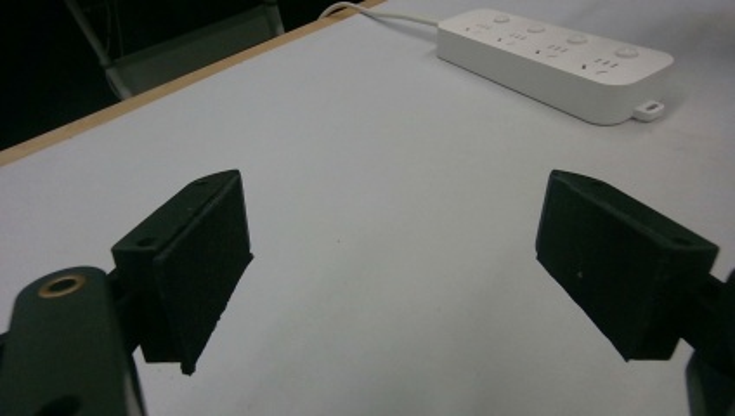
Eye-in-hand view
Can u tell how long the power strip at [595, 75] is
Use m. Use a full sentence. From one end to the other, the power strip at [595, 75] is roughly 0.197 meters.
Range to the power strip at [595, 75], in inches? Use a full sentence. In this image, the depth of the power strip at [595, 75] is roughly 10.2 inches.
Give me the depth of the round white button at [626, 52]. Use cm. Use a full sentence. Measured from the camera, the round white button at [626, 52] is 27.6 centimeters away.
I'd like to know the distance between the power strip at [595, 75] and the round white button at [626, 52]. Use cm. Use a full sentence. The Euclidean distance from the power strip at [595, 75] to the round white button at [626, 52] measures 4.3 centimeters.
